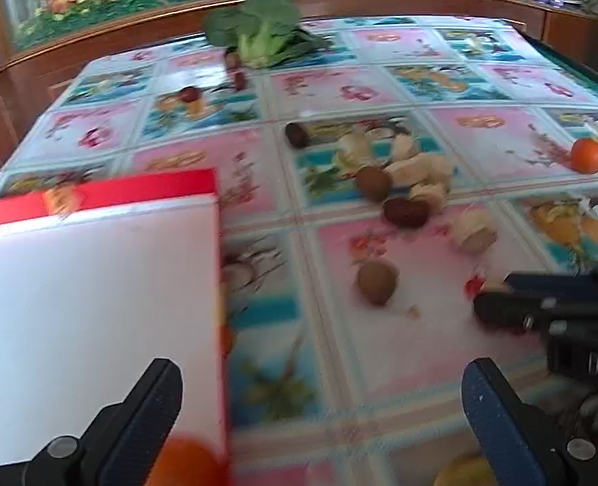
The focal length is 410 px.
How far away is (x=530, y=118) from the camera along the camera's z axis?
37.8cm

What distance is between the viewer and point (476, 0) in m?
1.245

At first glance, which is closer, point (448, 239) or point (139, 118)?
point (448, 239)

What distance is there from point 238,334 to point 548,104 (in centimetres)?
43.9

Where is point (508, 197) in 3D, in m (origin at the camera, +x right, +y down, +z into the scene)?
(0.156, -0.035, 0.279)

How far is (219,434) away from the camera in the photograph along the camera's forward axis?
0.529 ft

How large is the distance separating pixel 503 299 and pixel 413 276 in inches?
2.43

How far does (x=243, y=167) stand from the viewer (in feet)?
1.072

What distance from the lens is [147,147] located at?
0.370 m

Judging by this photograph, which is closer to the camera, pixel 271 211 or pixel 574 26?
pixel 271 211

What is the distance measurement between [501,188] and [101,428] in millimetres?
301

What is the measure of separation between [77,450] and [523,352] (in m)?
0.197

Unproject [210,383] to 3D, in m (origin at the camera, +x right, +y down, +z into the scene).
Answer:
(-0.041, 0.065, 0.181)

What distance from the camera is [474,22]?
63.3 centimetres

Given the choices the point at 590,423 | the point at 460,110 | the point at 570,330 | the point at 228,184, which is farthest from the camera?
the point at 460,110

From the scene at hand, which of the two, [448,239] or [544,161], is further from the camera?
[544,161]

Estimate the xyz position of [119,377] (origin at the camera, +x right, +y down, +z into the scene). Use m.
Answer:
(-0.090, 0.066, 0.184)

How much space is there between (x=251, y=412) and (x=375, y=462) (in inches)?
2.34

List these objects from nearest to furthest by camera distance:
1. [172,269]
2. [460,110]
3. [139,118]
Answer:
1. [172,269]
2. [460,110]
3. [139,118]

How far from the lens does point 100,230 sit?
271 mm

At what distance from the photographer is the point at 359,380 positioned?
0.183m

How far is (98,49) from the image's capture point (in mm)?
1144

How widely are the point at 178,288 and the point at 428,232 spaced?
15.8cm
